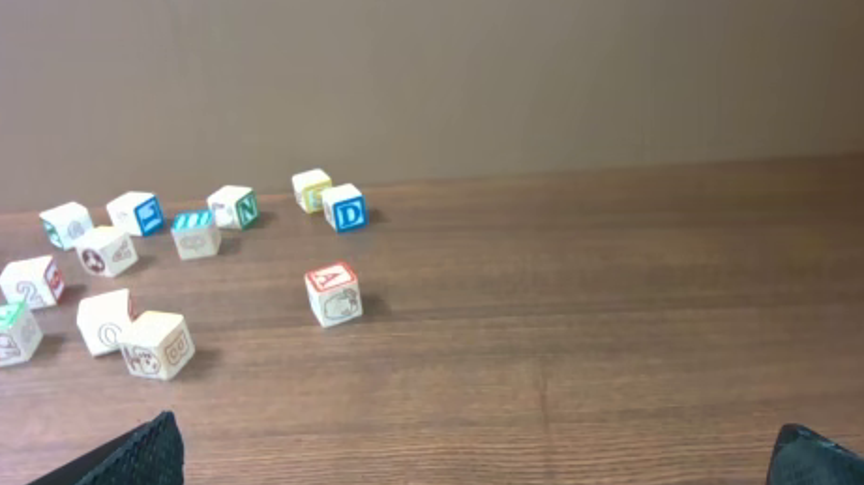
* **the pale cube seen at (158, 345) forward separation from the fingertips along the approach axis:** 237 millimeters
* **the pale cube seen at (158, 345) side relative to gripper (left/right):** left
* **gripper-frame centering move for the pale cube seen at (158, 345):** 198 millimeters to the left and 149 millimeters down
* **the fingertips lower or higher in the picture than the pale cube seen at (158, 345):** lower
